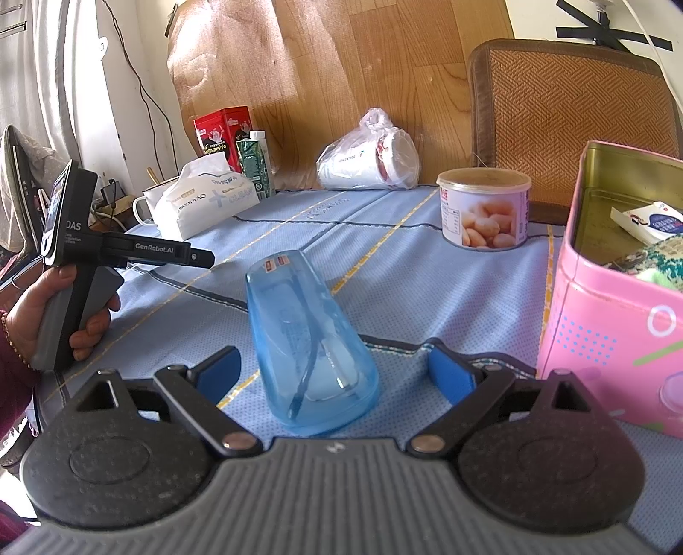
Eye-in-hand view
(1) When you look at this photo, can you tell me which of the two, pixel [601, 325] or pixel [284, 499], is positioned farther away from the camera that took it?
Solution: Probably pixel [601, 325].
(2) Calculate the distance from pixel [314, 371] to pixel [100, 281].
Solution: Somewhere around 22.7 cm.
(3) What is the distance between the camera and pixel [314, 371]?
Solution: Roughly 12.6 cm from the viewpoint.
